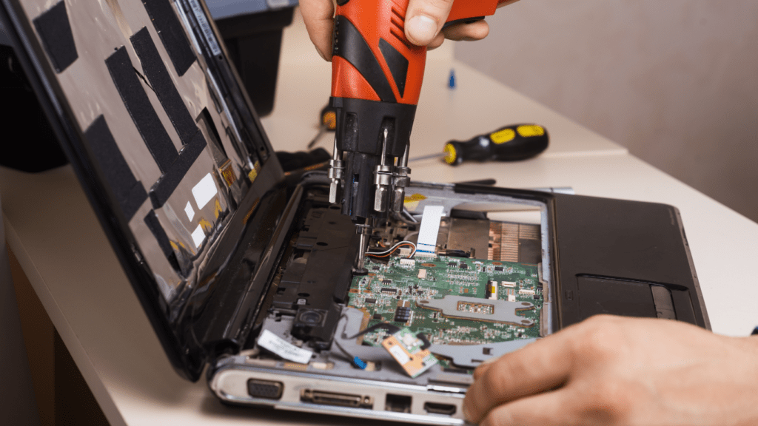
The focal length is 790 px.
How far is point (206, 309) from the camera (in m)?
0.39
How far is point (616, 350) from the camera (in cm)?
32.2
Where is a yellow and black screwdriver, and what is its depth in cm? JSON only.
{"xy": [497, 146], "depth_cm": 62.7}
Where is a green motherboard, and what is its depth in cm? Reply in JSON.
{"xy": [440, 281], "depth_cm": 43.1}
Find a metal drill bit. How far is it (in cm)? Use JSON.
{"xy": [382, 179], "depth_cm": 40.8}
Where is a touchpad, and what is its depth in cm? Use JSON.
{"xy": [616, 297], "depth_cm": 41.6}
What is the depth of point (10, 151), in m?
0.56
